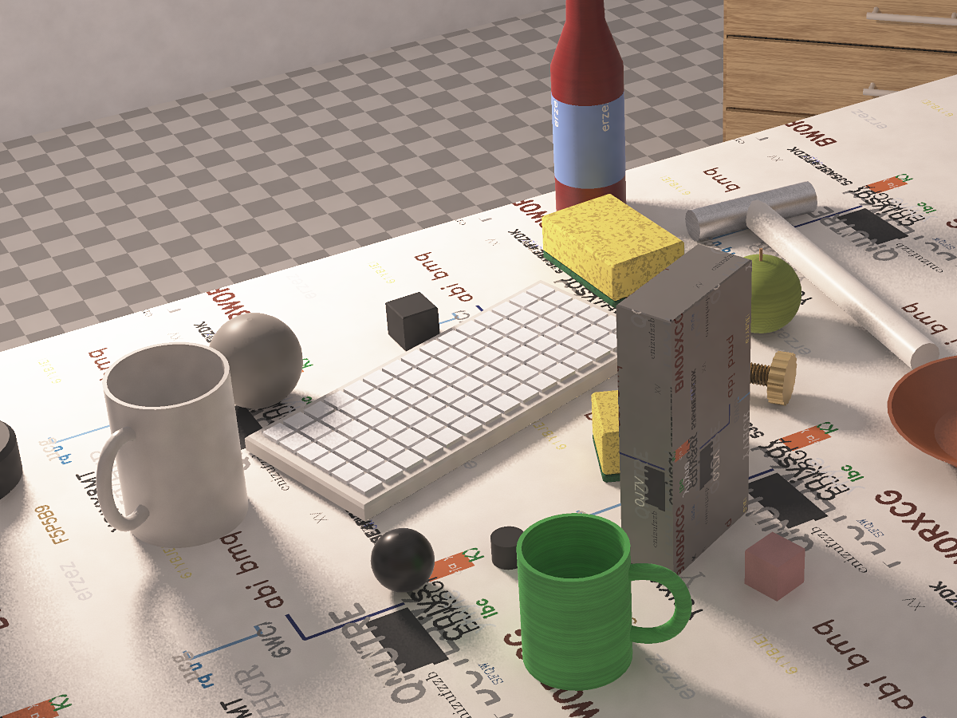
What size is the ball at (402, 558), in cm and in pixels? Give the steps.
Real size ~ 4.0 cm
Endpoints: (402, 528), (402, 592)
Size in the image = 592 - 528 = 64 px
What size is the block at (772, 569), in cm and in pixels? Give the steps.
Real size ~ 3.7 cm
Endpoints: (760, 592), (788, 540)
Size in the image = sqrt((788 - 760)**2 + (592 - 540)**2) = 59 px
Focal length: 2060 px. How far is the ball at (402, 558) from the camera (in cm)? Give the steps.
Distance from the camera = focal length * real size / size in the image = 2060 * 4.0 / 64 = 128.8 cm
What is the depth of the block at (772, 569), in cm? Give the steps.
Distance from the camera = focal length * real size / size in the image = 2060 * 3.7 / 59 = 129.2 cm
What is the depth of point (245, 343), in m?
1.484
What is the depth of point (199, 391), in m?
1.412
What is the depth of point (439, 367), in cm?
153.0
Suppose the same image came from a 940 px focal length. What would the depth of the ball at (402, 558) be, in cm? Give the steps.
Distance from the camera = focal length * real size / size in the image = 940 * 4.0 / 64 = 58.8 cm
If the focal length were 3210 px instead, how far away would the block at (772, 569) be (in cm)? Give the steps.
Distance from the camera = focal length * real size / size in the image = 3210 * 3.7 / 59 = 201.3 cm
